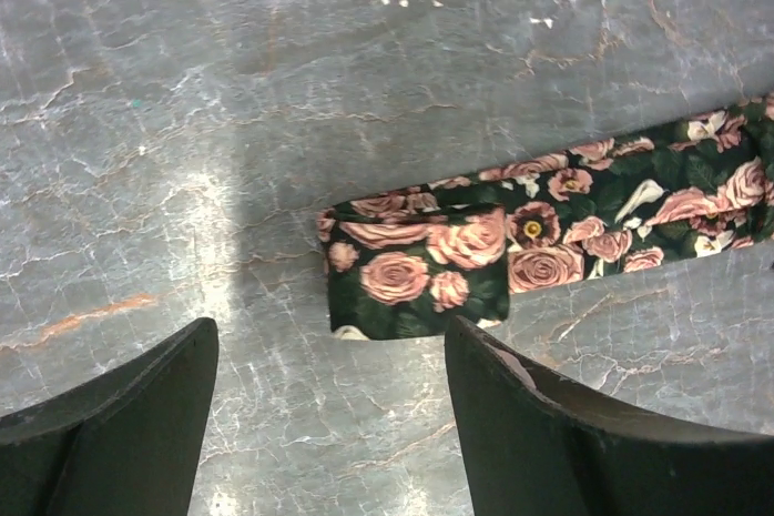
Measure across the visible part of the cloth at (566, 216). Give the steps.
Physical size ~ 5.8 cm
Endpoints: (550, 153), (583, 279)
Size in the image = sqrt((583 - 550)**2 + (279 - 153)**2) = 130 px
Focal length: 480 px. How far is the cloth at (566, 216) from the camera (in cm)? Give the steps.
Depth = focal length * physical size / size in the image = 480 * 5.8 / 130 = 21.4 cm
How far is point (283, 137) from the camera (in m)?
0.199
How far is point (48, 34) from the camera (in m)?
0.185
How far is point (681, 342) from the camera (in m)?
0.233
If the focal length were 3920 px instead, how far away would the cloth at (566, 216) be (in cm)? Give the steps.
Depth = focal length * physical size / size in the image = 3920 * 5.8 / 130 = 174.9 cm
